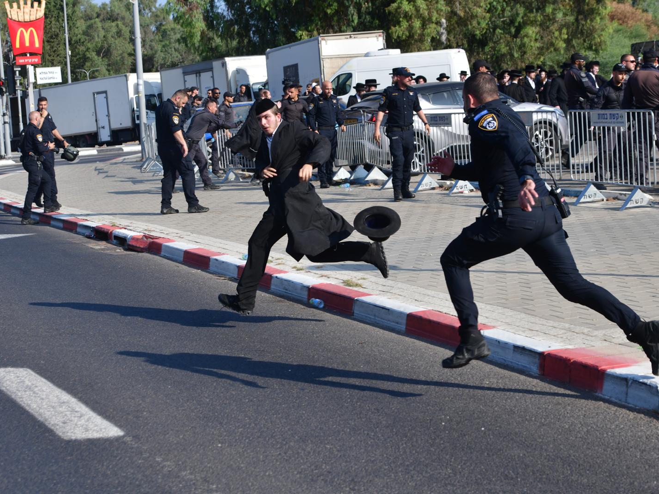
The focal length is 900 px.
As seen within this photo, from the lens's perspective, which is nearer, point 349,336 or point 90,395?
point 90,395

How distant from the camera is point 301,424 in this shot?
15.2 feet

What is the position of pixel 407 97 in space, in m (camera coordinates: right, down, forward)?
(1.10, -2.11, 12.75)

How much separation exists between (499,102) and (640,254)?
4.00m

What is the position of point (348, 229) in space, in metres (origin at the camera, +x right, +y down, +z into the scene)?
(0.15, -0.14, 6.93)

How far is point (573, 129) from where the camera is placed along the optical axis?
42.7 feet

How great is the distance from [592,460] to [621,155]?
8.94m

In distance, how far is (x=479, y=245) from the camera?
4.96 m

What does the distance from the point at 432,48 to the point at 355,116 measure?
810 inches

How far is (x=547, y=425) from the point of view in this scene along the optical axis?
4489 mm

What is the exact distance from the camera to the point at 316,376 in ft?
18.1

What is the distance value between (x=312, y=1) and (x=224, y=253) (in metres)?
27.6

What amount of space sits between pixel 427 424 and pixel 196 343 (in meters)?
2.35

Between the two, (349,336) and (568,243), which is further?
(568,243)

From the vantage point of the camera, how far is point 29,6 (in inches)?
1413

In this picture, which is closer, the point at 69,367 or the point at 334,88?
the point at 69,367

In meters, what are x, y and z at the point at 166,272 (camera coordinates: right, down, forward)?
(-1.73, 0.27, 9.57)

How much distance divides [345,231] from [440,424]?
2564 millimetres

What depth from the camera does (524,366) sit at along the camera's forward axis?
5.46m

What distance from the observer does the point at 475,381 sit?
5308mm

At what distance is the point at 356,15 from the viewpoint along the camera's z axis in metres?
35.2

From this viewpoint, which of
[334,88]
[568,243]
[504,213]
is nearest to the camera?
[504,213]

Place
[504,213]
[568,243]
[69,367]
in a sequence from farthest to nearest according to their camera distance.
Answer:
[568,243]
[69,367]
[504,213]
